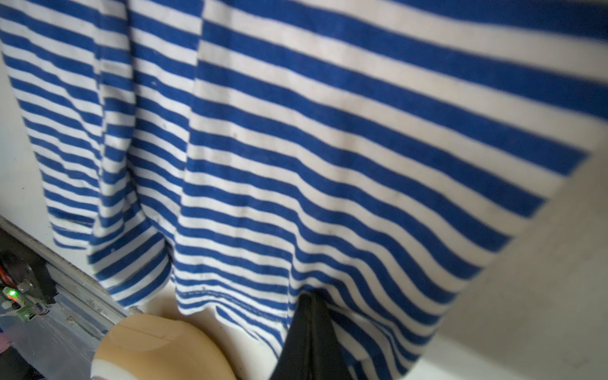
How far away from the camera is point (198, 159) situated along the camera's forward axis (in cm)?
7.6

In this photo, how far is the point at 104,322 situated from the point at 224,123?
26.8cm

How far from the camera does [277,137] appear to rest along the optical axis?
0.066m

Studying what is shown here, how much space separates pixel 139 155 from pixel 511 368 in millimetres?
161

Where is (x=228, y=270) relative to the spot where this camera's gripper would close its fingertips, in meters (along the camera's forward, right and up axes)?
(0.006, -0.038, 0.013)

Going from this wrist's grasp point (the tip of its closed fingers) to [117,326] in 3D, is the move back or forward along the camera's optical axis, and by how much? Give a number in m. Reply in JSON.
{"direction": "forward", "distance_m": 0.041}

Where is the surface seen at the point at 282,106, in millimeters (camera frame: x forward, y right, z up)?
(61, -8, 21)

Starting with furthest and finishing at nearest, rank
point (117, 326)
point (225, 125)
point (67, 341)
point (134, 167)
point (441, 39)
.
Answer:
point (67, 341) → point (117, 326) → point (134, 167) → point (225, 125) → point (441, 39)

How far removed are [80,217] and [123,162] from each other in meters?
0.079

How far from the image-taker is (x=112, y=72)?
7.5cm

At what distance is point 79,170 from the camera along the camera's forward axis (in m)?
0.109

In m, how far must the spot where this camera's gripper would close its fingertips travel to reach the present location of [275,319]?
0.024

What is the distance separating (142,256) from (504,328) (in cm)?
16.1

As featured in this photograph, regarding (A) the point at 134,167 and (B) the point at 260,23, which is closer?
(B) the point at 260,23

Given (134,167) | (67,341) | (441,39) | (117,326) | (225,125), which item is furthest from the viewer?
(67,341)

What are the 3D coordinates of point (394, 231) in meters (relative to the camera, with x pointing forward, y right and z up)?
(0.063, 0.026, -0.013)

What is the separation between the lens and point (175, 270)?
0.111 metres

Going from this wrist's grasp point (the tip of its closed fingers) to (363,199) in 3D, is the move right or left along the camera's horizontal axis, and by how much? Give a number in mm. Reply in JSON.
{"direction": "right", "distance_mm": 17}

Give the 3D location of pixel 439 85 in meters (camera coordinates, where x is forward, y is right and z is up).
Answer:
(0.048, 0.029, 0.021)

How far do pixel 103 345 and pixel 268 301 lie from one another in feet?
0.370

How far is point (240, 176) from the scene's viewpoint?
7.6 cm

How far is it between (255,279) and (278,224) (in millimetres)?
35

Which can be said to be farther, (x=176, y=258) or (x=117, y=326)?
(x=117, y=326)

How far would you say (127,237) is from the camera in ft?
0.364

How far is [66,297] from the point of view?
0.749 feet

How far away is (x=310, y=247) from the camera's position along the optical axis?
7.4 cm

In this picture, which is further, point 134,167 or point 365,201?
point 134,167
